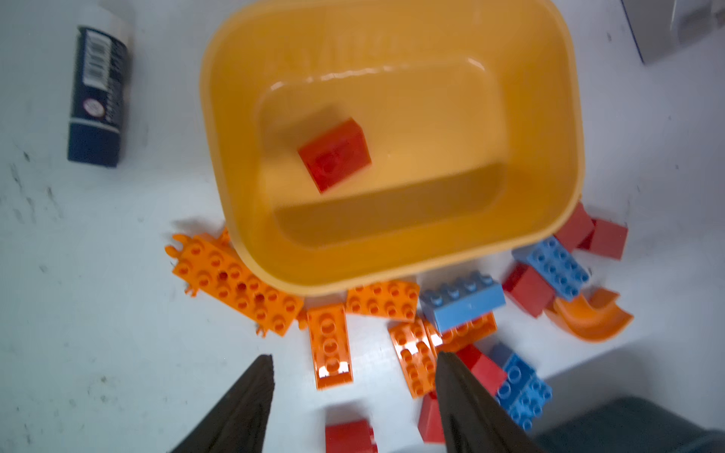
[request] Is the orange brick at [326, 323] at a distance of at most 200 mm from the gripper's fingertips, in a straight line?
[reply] Yes.
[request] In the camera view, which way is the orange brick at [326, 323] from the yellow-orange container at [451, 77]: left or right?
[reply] left
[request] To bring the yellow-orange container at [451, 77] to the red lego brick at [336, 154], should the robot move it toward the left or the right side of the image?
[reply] left
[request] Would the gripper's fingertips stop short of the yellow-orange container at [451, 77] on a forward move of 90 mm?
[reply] Yes.
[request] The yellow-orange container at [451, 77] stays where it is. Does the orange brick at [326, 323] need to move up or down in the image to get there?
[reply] up
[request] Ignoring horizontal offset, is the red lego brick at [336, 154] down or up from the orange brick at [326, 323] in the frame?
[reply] up
